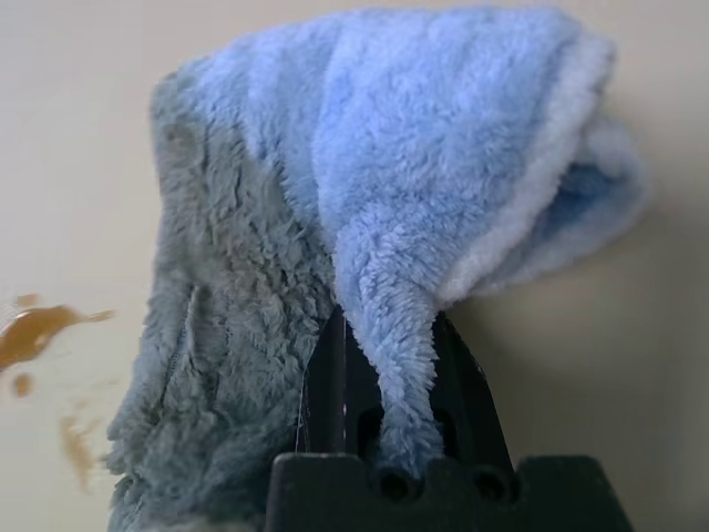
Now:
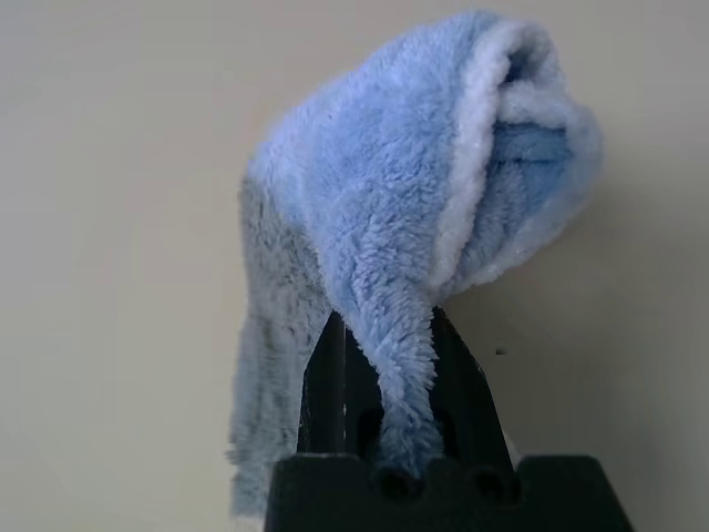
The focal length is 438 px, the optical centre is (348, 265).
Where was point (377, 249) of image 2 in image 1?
moved
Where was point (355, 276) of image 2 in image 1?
moved
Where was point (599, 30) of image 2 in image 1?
out of view
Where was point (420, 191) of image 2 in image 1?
moved
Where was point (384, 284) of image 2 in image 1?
moved
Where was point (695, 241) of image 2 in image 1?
out of view
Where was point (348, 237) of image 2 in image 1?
moved
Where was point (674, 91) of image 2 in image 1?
out of view
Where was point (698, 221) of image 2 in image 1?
out of view
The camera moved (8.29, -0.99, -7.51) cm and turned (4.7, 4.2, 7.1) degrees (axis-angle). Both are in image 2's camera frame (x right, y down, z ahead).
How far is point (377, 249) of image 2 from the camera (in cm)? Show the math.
Match in image 1: it moved, so can't triangulate
Depth: about 9.0 cm
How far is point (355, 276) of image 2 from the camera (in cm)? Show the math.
Match in image 1: it moved, so can't triangulate
Depth: about 9.0 cm
